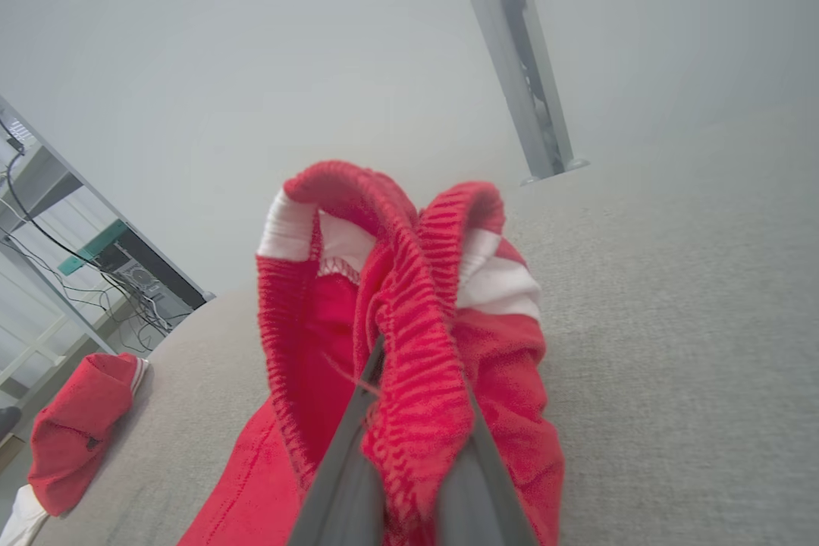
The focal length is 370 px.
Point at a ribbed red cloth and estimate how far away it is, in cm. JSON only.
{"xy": [76, 419], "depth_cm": 34.4}
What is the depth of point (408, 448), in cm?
6.6
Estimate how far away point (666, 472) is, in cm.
13.6
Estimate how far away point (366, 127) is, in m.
0.641
